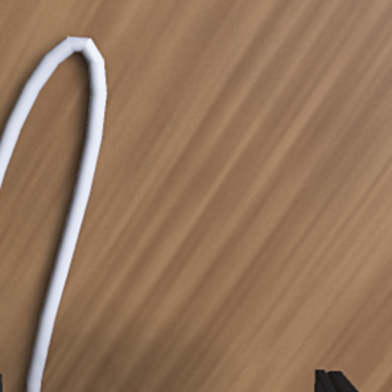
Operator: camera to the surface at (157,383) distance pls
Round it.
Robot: 0.18 metres
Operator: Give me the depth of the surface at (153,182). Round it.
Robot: 0.16 metres
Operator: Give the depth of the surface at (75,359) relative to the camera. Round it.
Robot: 0.17 metres
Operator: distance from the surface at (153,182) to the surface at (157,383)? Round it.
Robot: 0.06 metres
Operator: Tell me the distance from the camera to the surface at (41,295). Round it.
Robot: 0.17 metres
